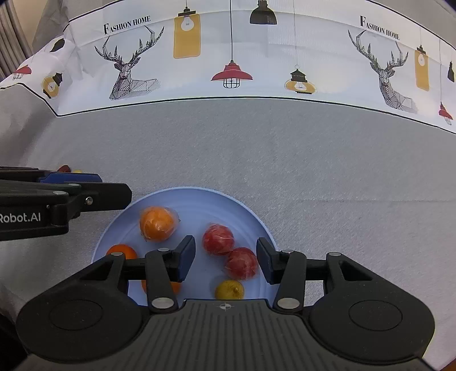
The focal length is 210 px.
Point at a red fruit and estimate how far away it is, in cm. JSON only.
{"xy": [217, 239], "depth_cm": 20.3}
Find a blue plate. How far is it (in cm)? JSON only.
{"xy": [200, 207], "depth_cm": 23.7}
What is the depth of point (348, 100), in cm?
34.8
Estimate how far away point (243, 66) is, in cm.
38.4
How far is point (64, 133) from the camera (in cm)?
35.0
